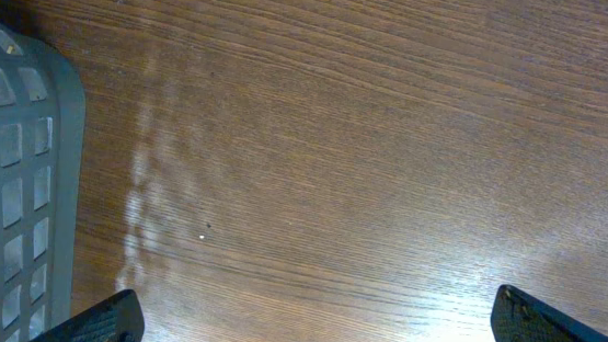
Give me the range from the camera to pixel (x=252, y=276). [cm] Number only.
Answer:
28.5
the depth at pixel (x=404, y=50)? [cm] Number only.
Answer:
22.3
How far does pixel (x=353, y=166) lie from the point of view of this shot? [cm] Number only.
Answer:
24.8
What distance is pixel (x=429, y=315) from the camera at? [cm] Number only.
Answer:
27.4
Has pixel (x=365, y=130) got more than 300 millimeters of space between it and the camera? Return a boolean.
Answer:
False
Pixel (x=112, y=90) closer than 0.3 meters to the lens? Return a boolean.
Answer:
True
